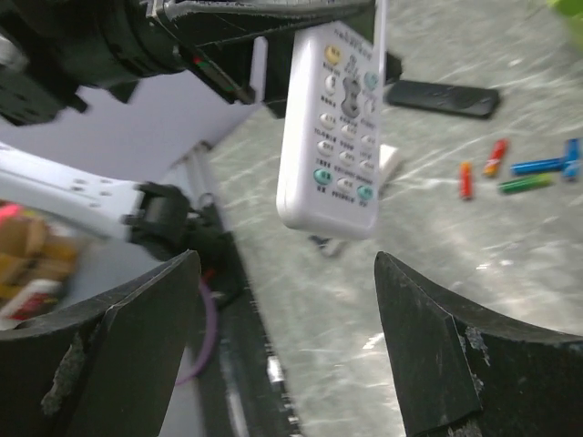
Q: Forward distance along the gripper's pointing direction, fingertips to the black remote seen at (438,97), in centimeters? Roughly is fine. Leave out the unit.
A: 32
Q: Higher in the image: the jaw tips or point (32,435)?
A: the jaw tips
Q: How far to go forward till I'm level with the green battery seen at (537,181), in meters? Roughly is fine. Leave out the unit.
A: 0.16
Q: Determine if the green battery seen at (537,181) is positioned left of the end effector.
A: no
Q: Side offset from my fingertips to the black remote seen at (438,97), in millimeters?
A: 181 right
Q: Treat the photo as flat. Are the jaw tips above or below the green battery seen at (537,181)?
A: below
